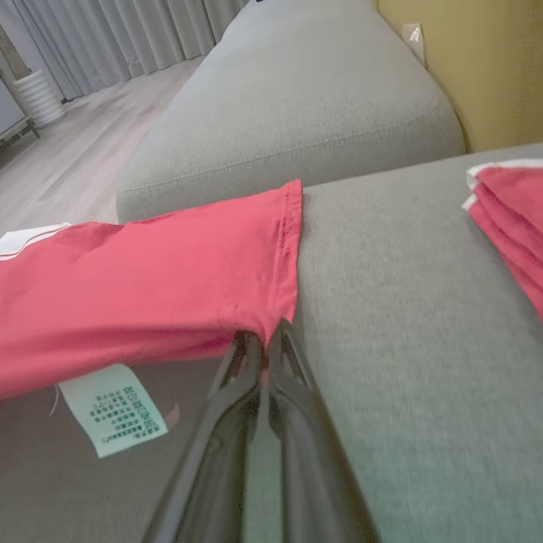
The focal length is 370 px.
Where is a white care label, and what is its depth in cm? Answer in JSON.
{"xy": [118, 415], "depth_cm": 19.1}
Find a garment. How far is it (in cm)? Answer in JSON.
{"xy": [34, 344], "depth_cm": 20.2}
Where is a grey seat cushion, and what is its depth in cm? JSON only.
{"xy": [308, 102], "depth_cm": 56.7}
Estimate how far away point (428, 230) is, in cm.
25.7
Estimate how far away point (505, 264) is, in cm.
21.7
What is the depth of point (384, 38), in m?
0.732
